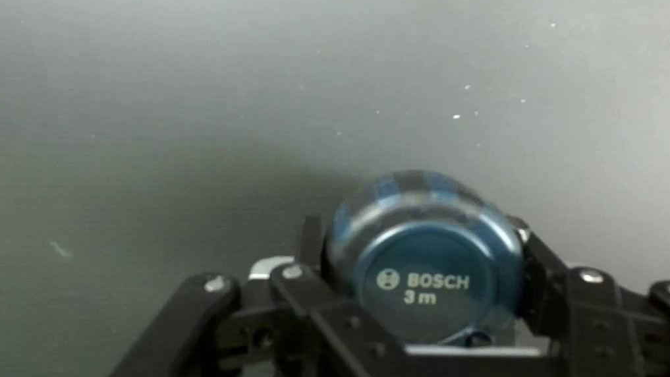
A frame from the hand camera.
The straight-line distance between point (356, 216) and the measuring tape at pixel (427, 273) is 26 mm.
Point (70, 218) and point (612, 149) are 246 mm apart.
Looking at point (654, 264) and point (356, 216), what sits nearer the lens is point (356, 216).
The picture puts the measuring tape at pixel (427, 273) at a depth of 139 mm.
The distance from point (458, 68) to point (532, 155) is 51 mm.
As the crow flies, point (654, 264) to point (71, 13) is 280 mm.
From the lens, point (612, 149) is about 212 mm away.
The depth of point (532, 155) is 213 mm.
